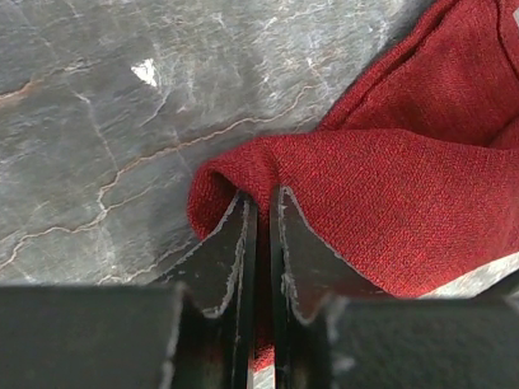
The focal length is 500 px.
How far off is the cloth near 445,165 from the hand's fingertips (meters)? Approx. 0.063 meters
